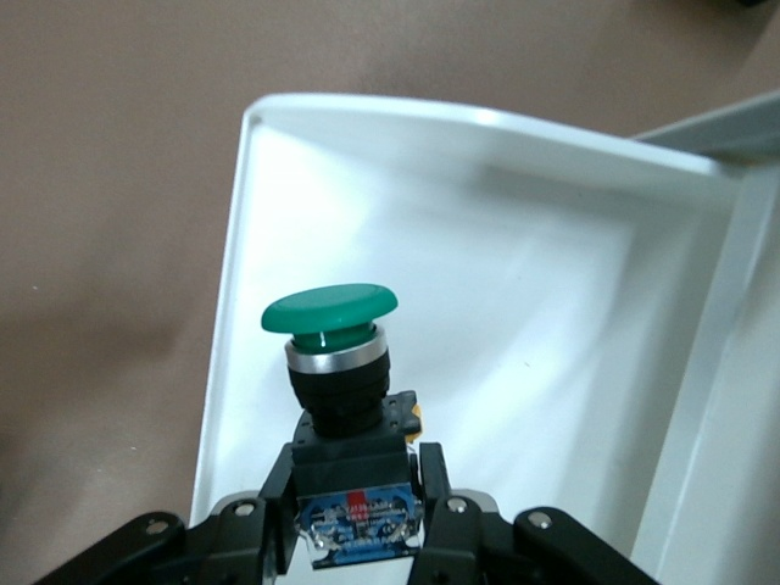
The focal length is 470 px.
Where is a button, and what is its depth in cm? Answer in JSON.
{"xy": [332, 310], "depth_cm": 12.7}
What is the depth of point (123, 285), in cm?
26.8
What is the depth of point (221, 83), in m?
0.256
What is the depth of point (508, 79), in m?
0.270
